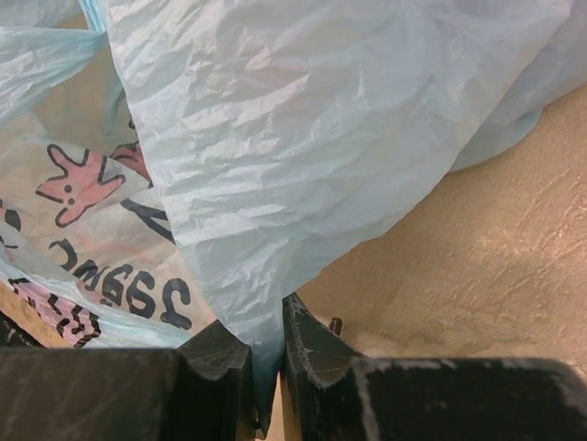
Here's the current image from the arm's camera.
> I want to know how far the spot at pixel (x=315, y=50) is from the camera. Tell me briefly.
Roughly 8.4 centimetres.
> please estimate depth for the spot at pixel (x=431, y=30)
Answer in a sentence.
The spot at pixel (x=431, y=30) sits about 9.5 centimetres away.
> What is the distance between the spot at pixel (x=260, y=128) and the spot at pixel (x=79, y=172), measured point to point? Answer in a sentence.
The distance is about 19.2 centimetres.
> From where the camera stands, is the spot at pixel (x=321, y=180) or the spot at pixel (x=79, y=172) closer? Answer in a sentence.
That would be the spot at pixel (x=321, y=180).
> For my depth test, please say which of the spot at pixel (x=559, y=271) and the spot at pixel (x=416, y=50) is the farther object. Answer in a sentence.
The spot at pixel (x=559, y=271) is further.
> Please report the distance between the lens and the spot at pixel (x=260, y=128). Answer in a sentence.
The spot at pixel (x=260, y=128) sits about 8.5 centimetres away.
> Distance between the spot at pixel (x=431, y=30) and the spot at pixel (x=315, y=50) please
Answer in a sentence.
The distance is about 3.1 centimetres.
